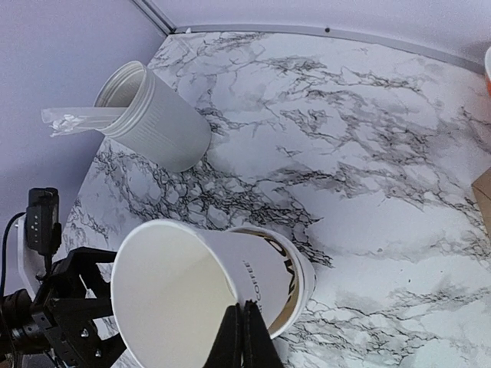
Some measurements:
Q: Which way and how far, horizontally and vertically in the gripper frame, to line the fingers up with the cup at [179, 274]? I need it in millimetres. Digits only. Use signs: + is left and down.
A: [38, 34]
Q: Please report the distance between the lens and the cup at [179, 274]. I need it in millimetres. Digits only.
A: 158
